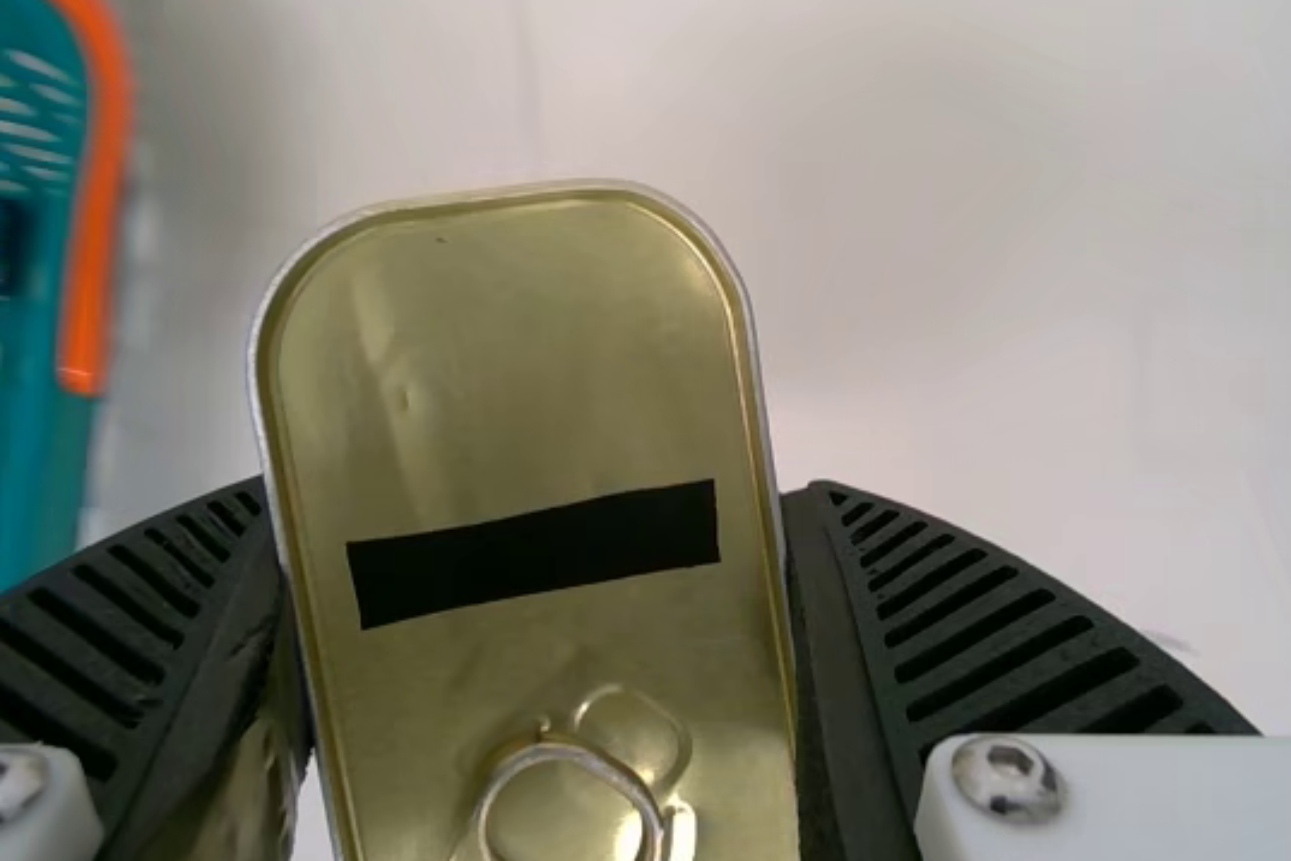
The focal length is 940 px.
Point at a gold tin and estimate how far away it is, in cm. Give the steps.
Position in the image: (506, 383)
Edges: (304, 644), (780, 573)
Size in pixels = sqrt((780 - 304)^2 + (644 - 573)^2) = 481 px
True size ≈ 5.4 cm
Distance = focal length * true size / size in pixels = 940 * 5.4 / 481 = 10.6 cm
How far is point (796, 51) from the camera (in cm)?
34.0
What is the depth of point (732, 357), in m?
0.108
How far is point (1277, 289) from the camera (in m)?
0.368
